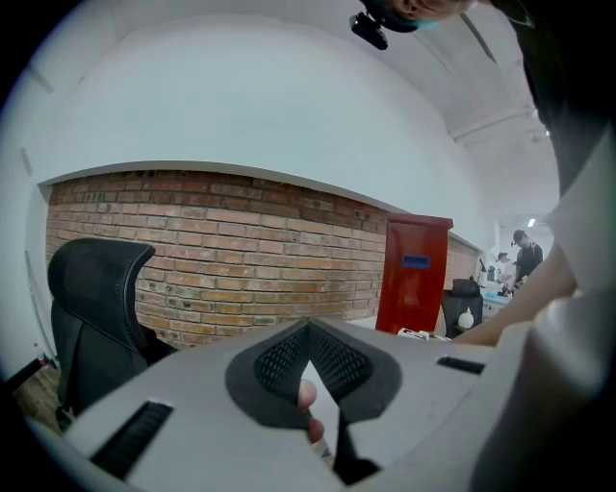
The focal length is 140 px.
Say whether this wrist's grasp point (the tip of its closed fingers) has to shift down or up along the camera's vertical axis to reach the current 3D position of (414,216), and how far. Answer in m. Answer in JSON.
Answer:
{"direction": "up", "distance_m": 0.138}

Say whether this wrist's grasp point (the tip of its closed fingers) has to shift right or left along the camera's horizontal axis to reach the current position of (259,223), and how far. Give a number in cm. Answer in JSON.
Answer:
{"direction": "left", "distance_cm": 21.6}

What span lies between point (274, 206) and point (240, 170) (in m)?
0.210

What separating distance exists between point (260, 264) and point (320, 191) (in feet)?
1.508

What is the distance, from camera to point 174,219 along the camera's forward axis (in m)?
0.485

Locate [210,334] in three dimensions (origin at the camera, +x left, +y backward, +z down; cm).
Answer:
(44.5, -53.5, 41.0)

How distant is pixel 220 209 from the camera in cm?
55.4

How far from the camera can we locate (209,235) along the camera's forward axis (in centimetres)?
54.1

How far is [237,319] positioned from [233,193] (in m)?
0.561

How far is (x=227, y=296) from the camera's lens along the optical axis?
0.568m

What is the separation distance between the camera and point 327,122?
54.9 cm

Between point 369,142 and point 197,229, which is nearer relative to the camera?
point 197,229

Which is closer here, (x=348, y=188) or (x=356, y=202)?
(x=348, y=188)

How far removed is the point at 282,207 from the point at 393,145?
77.0cm

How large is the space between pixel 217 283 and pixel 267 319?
10.95 inches

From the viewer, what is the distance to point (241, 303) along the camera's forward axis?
58.7cm

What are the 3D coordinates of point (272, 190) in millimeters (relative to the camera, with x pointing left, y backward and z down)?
(155, -627, -253)

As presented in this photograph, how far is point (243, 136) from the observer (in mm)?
437

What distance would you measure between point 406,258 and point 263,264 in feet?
1.781

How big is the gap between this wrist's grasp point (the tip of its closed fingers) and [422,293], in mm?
398

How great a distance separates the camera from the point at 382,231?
854 mm

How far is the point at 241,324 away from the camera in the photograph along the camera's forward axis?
58.5 centimetres

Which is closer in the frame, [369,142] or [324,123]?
[324,123]

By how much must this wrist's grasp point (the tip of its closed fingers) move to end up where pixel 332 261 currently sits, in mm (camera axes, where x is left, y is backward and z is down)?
(-122, -625, 27)

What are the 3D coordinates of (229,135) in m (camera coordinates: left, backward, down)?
(0.285, -0.419, -0.410)
